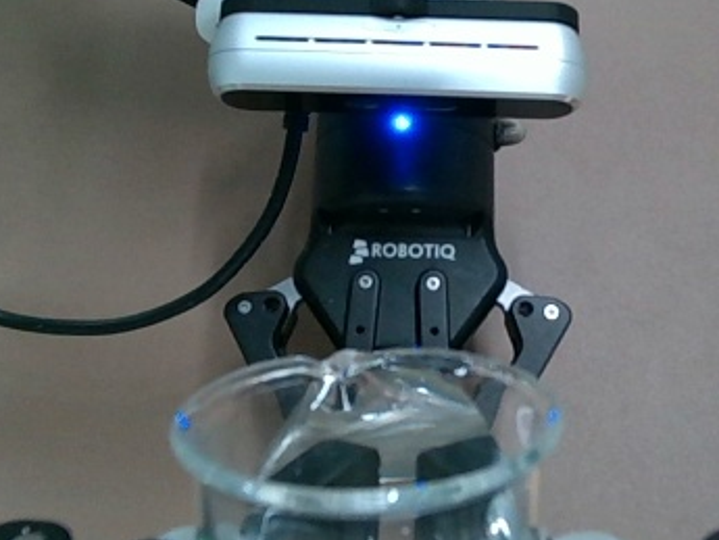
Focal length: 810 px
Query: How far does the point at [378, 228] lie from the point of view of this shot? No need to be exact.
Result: The depth is 26cm.
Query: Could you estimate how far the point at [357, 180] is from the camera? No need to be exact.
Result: The depth is 26cm.
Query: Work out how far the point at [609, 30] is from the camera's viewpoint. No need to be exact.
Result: It's roughly 43cm from the lens.
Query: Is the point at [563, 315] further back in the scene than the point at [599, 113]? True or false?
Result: False.
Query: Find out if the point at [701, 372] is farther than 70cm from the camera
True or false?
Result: False.
